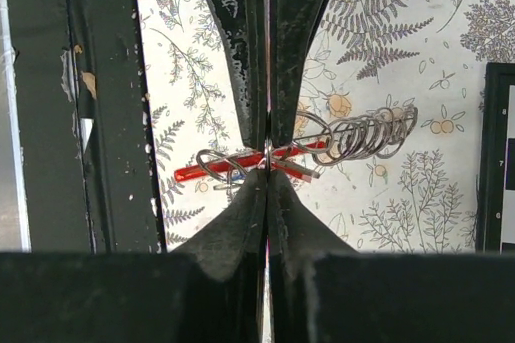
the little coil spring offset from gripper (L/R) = Right 9 cm
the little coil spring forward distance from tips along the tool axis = 12 cm
